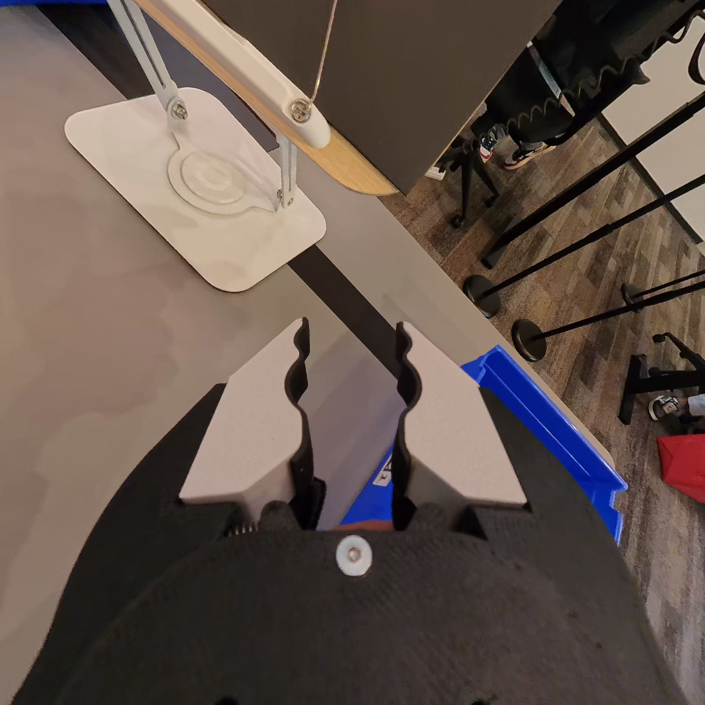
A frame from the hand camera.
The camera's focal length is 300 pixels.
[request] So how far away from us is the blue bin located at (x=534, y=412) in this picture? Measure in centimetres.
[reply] Looks like 31.5cm.
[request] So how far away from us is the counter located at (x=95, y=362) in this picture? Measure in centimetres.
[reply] Looks like 24.0cm.
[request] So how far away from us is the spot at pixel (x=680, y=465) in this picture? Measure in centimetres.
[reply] Looks like 174.7cm.
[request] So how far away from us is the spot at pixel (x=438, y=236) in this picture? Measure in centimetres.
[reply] Looks like 157.7cm.
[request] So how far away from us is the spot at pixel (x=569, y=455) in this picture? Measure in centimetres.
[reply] Looks like 32.4cm.
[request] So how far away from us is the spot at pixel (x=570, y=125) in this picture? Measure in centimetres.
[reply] Looks like 127.3cm.
